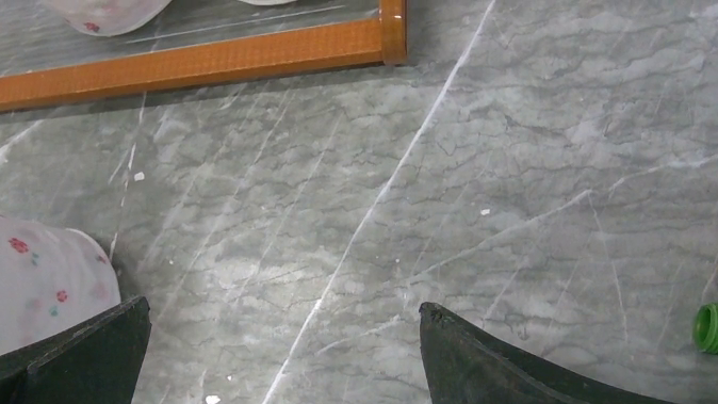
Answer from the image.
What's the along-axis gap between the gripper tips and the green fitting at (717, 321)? ~1.2 centimetres
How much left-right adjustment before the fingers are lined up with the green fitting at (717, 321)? 16.7 centimetres right
